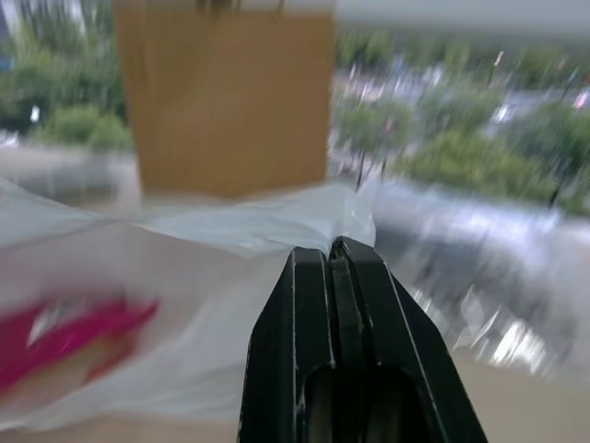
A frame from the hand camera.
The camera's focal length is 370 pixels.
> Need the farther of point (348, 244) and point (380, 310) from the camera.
point (348, 244)
